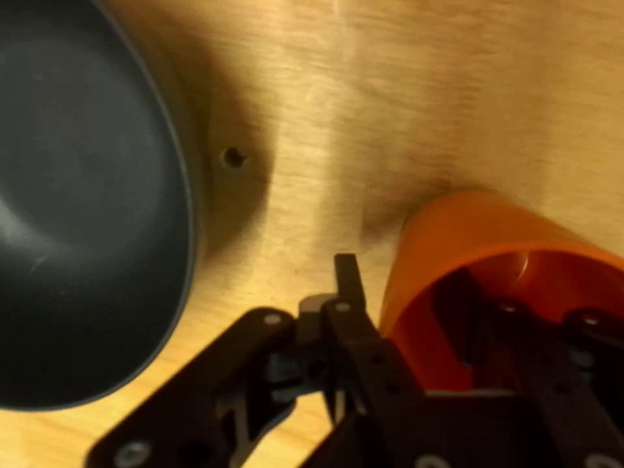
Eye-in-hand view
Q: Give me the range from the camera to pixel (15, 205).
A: about 22.8 centimeters
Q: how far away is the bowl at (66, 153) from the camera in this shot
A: about 21.4 centimeters
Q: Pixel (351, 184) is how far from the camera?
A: about 19.7 centimeters
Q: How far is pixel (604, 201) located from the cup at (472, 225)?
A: about 8.0 centimeters
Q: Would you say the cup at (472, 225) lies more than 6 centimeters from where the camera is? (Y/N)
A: Y
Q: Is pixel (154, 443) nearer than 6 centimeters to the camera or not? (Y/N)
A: N
